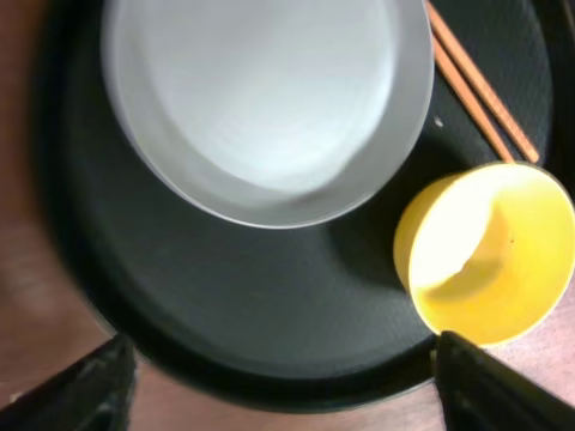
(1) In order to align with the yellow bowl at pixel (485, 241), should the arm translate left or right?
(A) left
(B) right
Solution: B
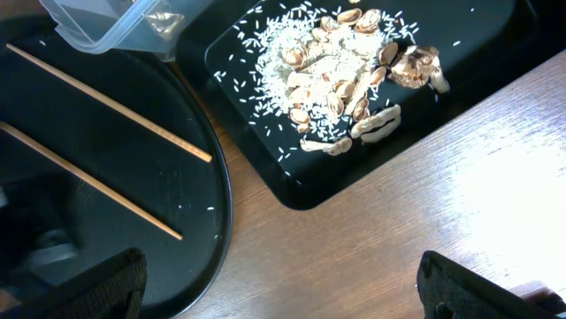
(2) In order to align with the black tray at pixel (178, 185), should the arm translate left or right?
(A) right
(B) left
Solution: B
